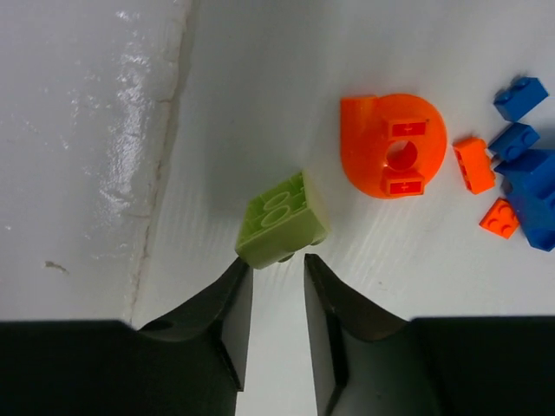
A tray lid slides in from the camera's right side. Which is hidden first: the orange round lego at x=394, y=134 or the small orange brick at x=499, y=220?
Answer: The small orange brick.
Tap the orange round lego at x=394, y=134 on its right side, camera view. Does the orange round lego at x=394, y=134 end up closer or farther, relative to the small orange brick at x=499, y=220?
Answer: Farther.
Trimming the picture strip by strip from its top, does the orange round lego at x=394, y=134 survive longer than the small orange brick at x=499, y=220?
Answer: No.
